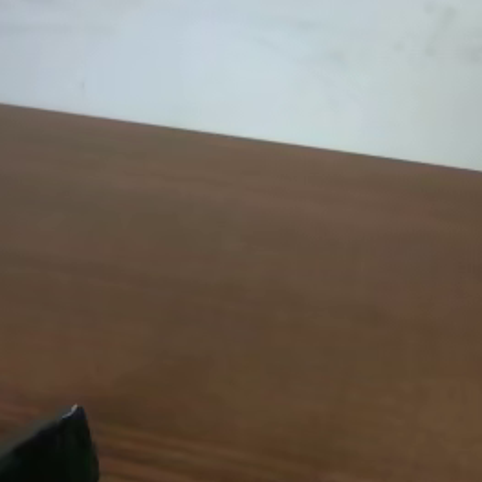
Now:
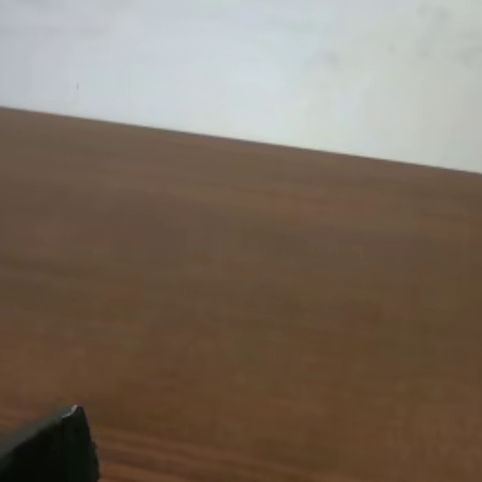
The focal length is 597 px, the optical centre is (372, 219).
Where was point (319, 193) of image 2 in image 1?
[325, 191]
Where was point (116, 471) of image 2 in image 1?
[121, 469]
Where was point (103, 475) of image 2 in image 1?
[107, 473]
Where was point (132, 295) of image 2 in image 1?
[138, 293]
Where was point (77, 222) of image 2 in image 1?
[83, 220]
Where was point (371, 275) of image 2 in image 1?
[376, 274]
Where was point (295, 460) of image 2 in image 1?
[301, 459]
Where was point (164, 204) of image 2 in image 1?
[169, 202]
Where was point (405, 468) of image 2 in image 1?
[411, 467]
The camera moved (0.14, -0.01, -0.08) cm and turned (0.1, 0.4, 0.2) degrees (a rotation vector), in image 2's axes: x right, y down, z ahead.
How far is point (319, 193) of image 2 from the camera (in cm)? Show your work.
In image 1: (325, 191)
Lens distortion: small
Without the rotation = (325, 191) rotated by (-0.1, -0.4, -0.2) degrees = (321, 192)
Disparity in x = 321 - 319 = 2 px, too small to triangulate
Estimated depth: about 55.0 cm
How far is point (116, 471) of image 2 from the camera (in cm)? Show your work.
In image 1: (121, 469)
Lens distortion: small
Without the rotation = (121, 469) rotated by (-0.1, -0.4, -0.2) degrees = (117, 472)
Disparity in x = 117 - 116 = 1 px, too small to triangulate
Estimated depth: about 27.7 cm
